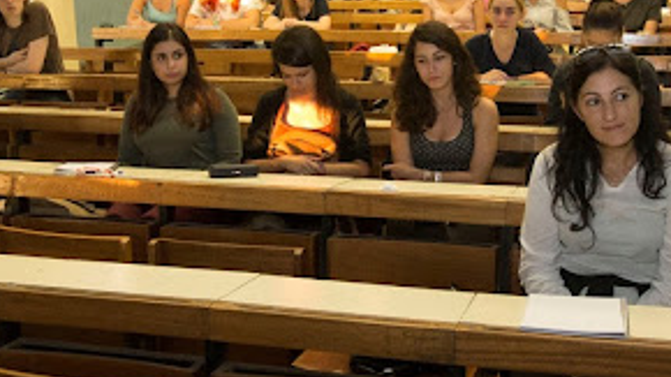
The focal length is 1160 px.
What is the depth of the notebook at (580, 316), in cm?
214.6
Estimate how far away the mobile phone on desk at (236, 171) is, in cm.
358.0
